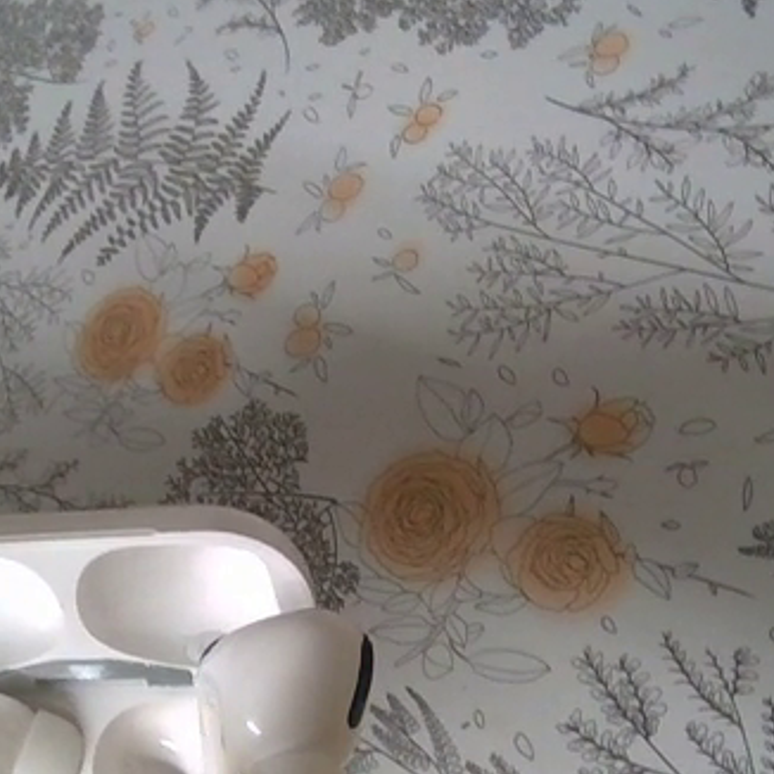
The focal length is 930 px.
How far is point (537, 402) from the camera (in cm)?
26.3
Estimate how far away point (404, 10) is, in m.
0.34
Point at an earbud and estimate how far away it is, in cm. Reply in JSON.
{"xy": [283, 684], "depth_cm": 8.6}
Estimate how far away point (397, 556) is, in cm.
26.5
